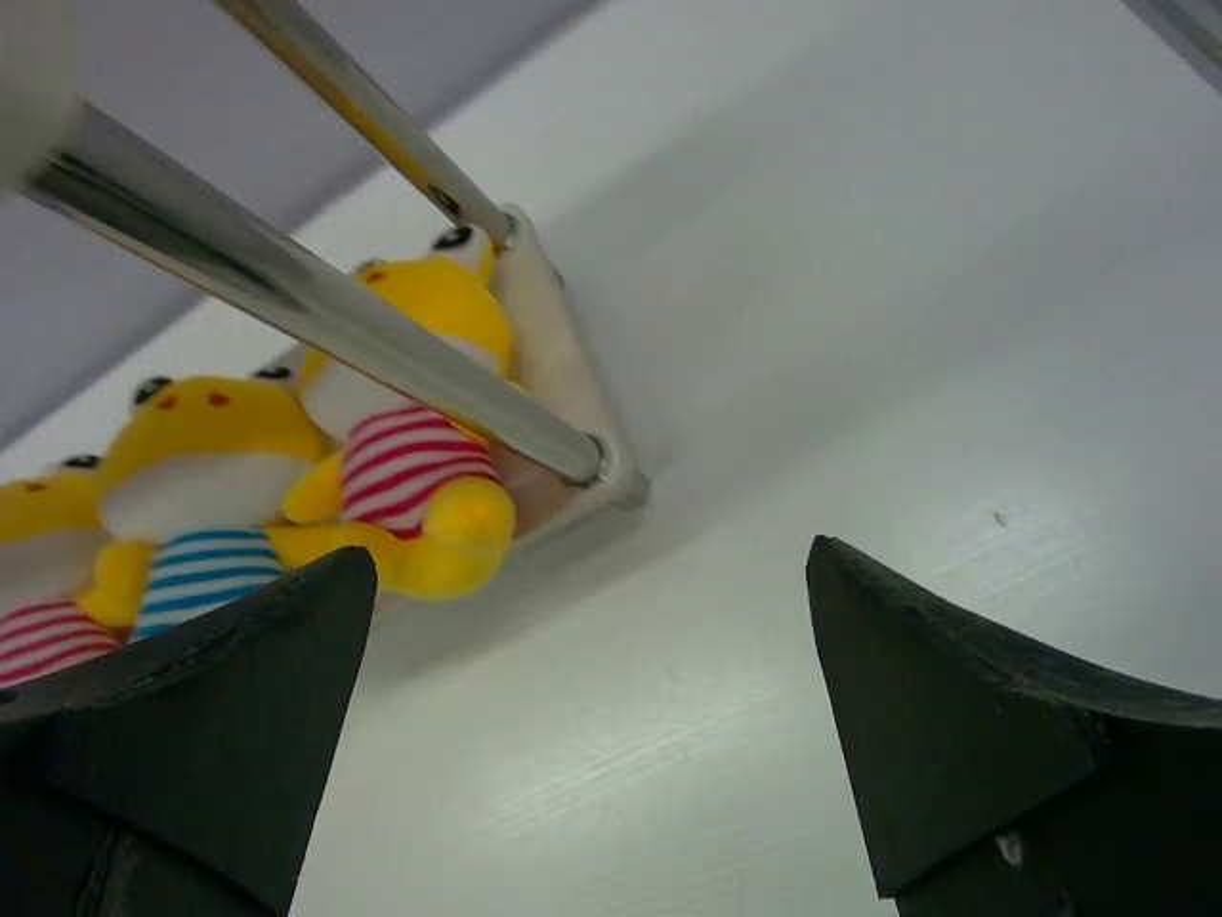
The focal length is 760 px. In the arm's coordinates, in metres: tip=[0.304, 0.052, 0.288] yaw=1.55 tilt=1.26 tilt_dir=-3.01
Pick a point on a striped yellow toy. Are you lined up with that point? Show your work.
Striped yellow toy: at (411, 459)
Where the gripper would land if it went straight down: (834, 669)
Error right in the image ≈ -0.152 m
Error up in the image ≈ 0.087 m
Image right, in the arm's axes = (cos(yaw), sin(yaw)) = (cos(1.55), sin(1.55)) = (0.021, 1.000)
Image up, in the arm's axes = (-sin(yaw), cos(yaw)) = (-1.000, 0.021)
Move = error right × image right + error up × image up = -0.152 × (0.021, 1.000) + 0.087 × (-1.000, 0.021) = (-0.090, -0.150) m
Goal = tip + move = (0.304, 0.052) + (-0.090, -0.150) = (0.214, -0.098) m
Length of the move = √((-0.090)² + (-0.150)²) = 0.175 m
Lined up (within 0.02 m)? 0.175 ≥ 0.02, so no
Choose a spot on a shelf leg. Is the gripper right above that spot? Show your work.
Shelf leg: at (323, 316)
Where the gripper would land if it went straight down: (834, 669)
Error right in the image ≈ -0.091 m
Error up in the image ≈ 0.083 m
Image right, in the arm's axes = (cos(yaw), sin(yaw)) = (cos(1.55), sin(1.55)) = (0.021, 1.000)
Image up, in the arm's axes = (-sin(yaw), cos(yaw)) = (-1.000, 0.021)
Move = error right × image right + error up × image up = -0.091 × (0.021, 1.000) + 0.083 × (-1.000, 0.021) = (-0.085, -0.089) m
Goal = tip + move = (0.304, 0.052) + (-0.085, -0.089) = (0.219, -0.037) m
Length of the move = √((-0.085)² + (-0.089)²) = 0.123 m
Lined up (within 0.02 m)? 0.123 ≥ 0.02, so no
